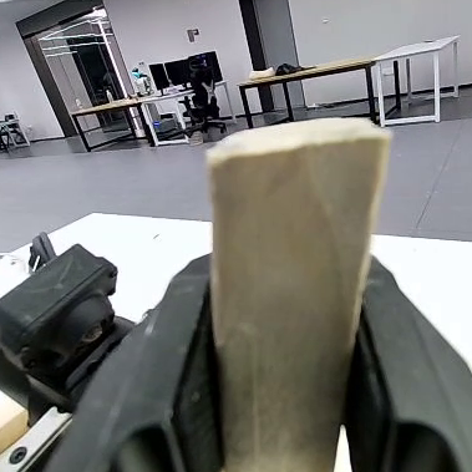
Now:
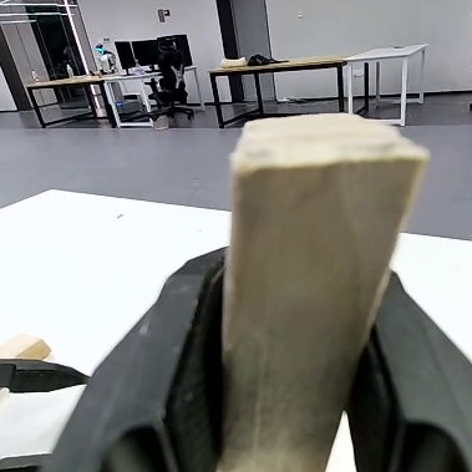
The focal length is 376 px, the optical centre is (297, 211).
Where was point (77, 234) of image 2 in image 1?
[118, 256]
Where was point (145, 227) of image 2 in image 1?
[180, 245]
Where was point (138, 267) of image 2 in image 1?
hidden
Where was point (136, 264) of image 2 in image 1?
hidden
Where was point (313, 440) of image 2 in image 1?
on the gripper
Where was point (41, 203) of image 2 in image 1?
[86, 226]
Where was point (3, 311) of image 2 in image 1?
hidden
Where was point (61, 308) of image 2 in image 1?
hidden
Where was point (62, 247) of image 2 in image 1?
hidden
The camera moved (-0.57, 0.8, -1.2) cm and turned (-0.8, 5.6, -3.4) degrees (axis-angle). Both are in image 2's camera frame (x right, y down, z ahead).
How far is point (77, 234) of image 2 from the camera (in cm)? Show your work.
In image 1: (118, 256)
Lens distortion: small
Without the rotation = (118, 256) rotated by (0.8, -5.6, 3.4) degrees = (68, 241)
Disparity in x = 68 − 77 = -9 px, too small to triangulate
Depth ≈ 54.1 cm
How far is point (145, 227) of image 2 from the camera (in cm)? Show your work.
In image 1: (180, 245)
Lens distortion: small
Without the rotation = (180, 245) rotated by (0.8, -5.6, 3.4) degrees = (137, 232)
Disparity in x = 137 − 145 = -8 px, too small to triangulate
Depth ≈ 53.3 cm
